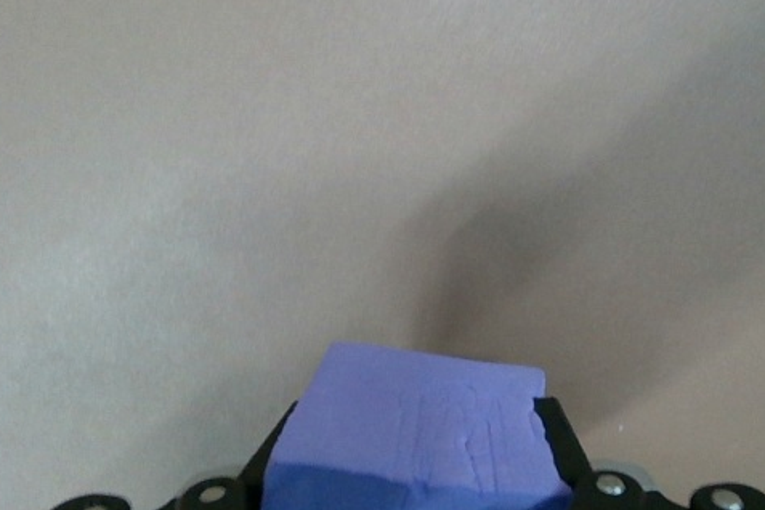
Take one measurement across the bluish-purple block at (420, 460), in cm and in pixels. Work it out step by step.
True size ≈ 5.7 cm
Edge pixels: (270, 460), (552, 460)
Apparent size = 552 - 270 = 282 px
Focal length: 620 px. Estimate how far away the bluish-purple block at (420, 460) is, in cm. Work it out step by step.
Distance = focal length · true size / apparent size = 620 · 5.7 / 282 = 12.5 cm
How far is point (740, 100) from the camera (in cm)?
19.7
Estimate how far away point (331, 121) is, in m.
0.197
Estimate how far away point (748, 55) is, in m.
0.194
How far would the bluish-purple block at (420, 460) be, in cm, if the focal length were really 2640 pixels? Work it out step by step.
Distance = focal length · true size / apparent size = 2640 · 5.7 / 282 = 53.4 cm
